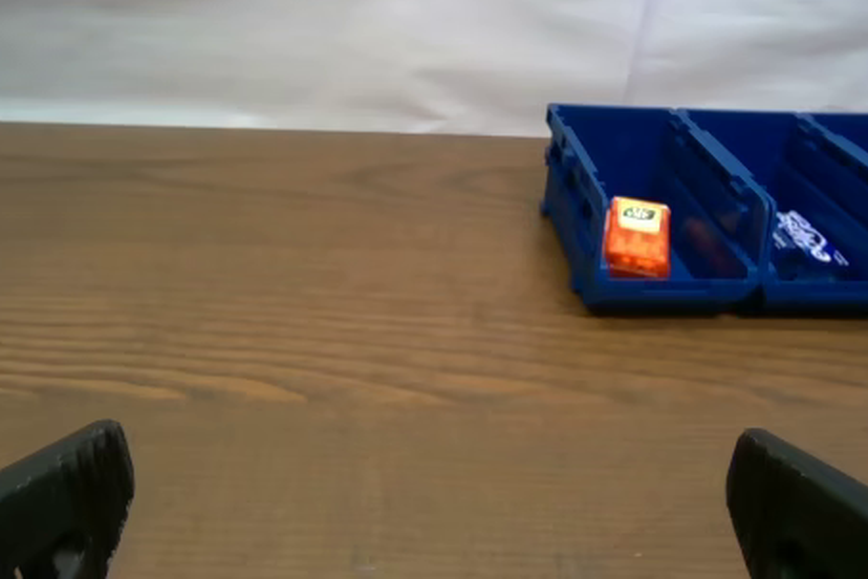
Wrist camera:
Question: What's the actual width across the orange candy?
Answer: 0.040 m

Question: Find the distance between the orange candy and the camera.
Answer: 0.394 m

